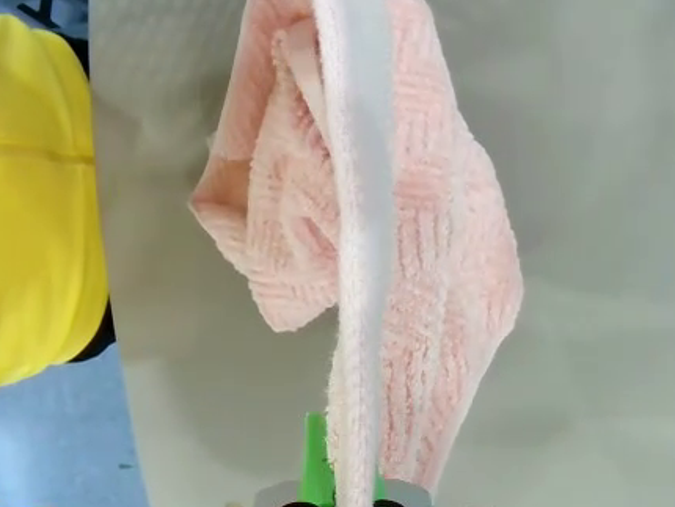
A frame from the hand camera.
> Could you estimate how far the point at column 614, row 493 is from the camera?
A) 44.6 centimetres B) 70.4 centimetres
A) 44.6 centimetres
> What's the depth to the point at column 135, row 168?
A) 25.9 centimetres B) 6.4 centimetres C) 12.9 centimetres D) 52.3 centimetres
D) 52.3 centimetres
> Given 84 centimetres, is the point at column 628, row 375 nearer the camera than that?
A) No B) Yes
B) Yes
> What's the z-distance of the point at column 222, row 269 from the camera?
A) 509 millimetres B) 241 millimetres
A) 509 millimetres
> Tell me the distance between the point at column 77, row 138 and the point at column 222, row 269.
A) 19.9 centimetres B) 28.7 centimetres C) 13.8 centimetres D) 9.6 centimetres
A) 19.9 centimetres
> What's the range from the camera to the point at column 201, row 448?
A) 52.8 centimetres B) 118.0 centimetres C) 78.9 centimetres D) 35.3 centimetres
A) 52.8 centimetres
